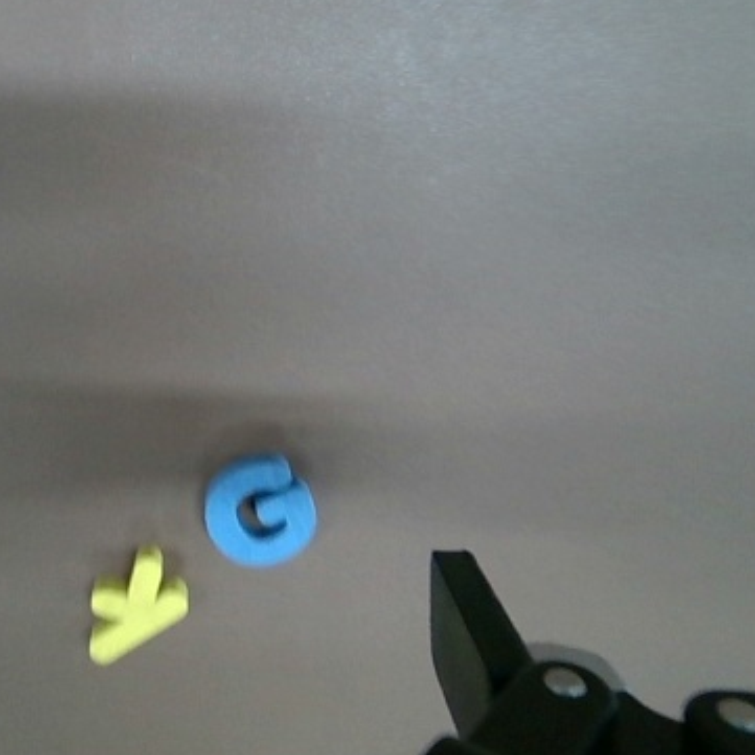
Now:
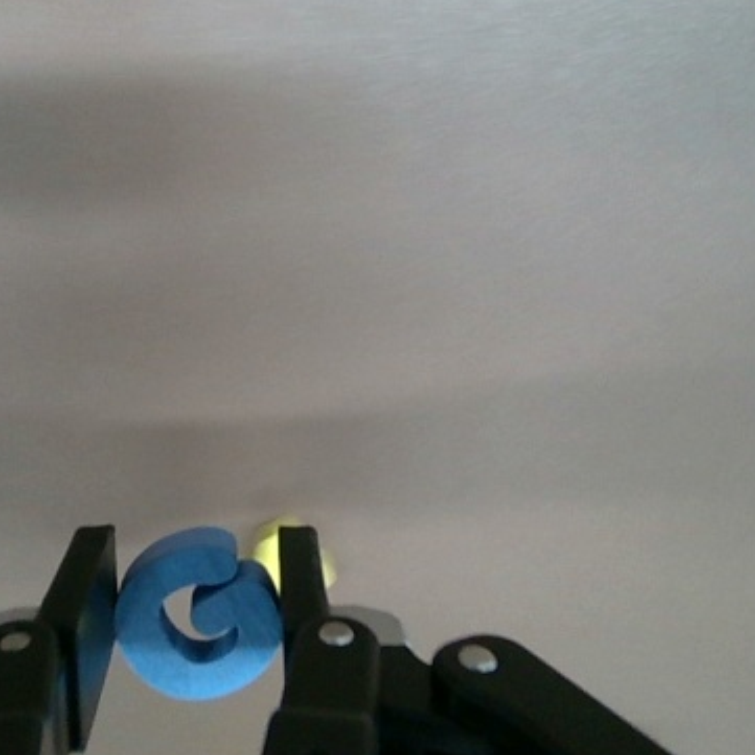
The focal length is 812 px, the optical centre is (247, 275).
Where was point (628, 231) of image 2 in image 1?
[474, 323]
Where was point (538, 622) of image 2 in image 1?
[370, 662]
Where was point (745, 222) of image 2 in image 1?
[572, 327]
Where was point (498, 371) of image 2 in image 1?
[353, 434]
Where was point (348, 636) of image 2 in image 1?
on the gripper
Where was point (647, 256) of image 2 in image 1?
[488, 347]
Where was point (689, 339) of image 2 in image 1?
[518, 422]
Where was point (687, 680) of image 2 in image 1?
hidden
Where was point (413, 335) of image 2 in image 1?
[281, 395]
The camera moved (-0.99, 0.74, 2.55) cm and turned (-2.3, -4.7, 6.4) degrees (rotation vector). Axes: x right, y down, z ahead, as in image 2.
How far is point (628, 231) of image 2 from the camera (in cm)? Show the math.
Match in image 1: (474, 323)
Lens distortion: small
Corrected for the turn = (474, 323) rotated by (2.3, 4.7, -6.4) degrees = (550, 261)
Parallax in x = 550 - 628 = -78 px
Pixels from centre = 550 - 247 = 303 px
Depth = (focal length * move right - pixels from centre * move ahead) / parallax = (812 * (-0.99) - 303 * 2.55) / (-78) = (-803.88 - 772.65) / (-78) = -1576.53 / (-78) = 20.2 cm
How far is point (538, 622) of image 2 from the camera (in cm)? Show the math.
Match in image 1: (370, 662)
Lens distortion: small
Corrected for the turn = (370, 662) rotated by (2.3, 4.7, -6.4) degrees = (477, 610)
Parallax in x = 477 - 538 = -61 px
Pixels from centre = 477 - 247 = 230 px
Depth = (focal length * move right - pixels from centre * move ahead) / parallax = (812 * (-0.99) - 230 * 2.55) / (-61) = (-803.88 - 586.5) / (-61) = -1390.38 / (-61) = 22.8 cm
